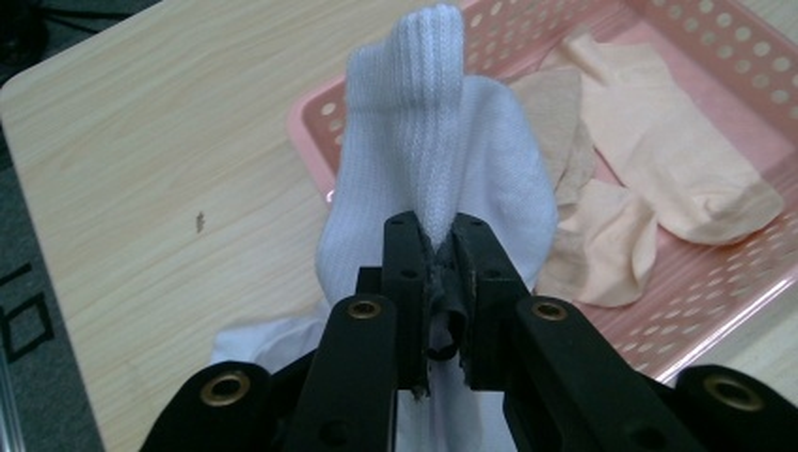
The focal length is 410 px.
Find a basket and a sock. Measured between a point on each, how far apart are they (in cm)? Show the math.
Basket: pixel (729, 59), depth ≈ 28.0 cm
Sock: pixel (669, 155), depth ≈ 27.6 cm
Gap across the image ≈ 8.0 cm
Depth gap = 28.0 - 27.6 = 0.4 cm
Total distance = √(gap across the image² + depth gap²) = √(8.0² + 0.4²) = 8.0 cm
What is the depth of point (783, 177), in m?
0.27
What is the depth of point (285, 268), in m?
0.28
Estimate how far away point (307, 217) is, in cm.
29.1
